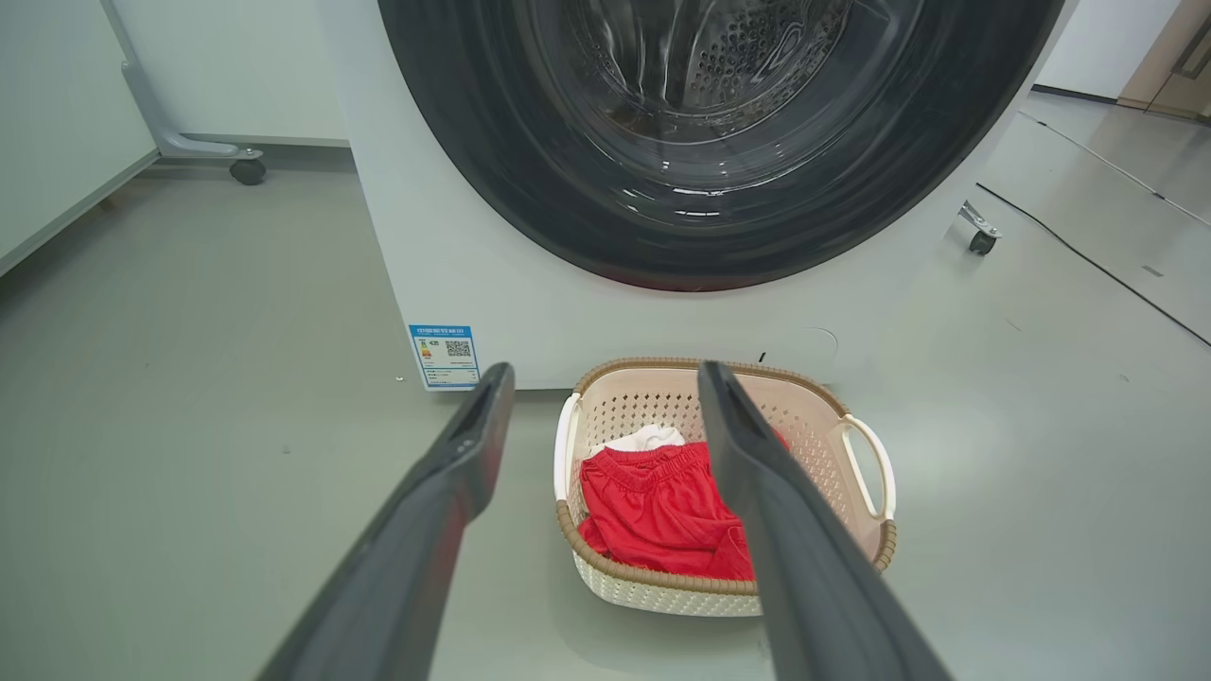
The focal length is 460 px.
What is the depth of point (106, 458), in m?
0.506
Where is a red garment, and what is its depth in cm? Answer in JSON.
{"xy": [662, 526], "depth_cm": 46.4}
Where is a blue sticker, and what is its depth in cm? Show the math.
Pixel: (443, 343)
Endpoints: (417, 361), (474, 349)
Size in pixels = sqrt((474 - 417)**2 + (361 - 349)**2) = 58 px
True size ~ 7.3 cm
Distance = focal length * true size / size in pixels = 460 * 7.3 / 58 = 57.9 cm
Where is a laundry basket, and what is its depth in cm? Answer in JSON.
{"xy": [637, 391], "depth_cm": 51.6}
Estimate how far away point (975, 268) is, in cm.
108.2
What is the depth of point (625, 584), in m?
0.363
